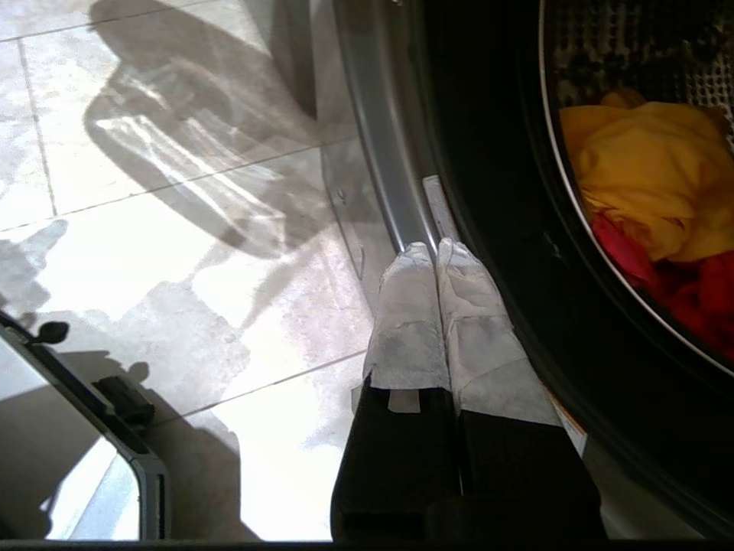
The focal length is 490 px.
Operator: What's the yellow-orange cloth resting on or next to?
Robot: It's inside the perforated metal drum, next to some red cloth.
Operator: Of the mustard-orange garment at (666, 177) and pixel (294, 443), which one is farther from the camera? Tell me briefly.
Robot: Looks like pixel (294, 443).
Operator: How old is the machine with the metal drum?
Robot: Can't tell from the photo.
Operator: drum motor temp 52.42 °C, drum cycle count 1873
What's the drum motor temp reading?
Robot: The drum motor temp is 52.42 °C.
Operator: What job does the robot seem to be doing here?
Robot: It looks like it's handling laundry at a washer or dryer.
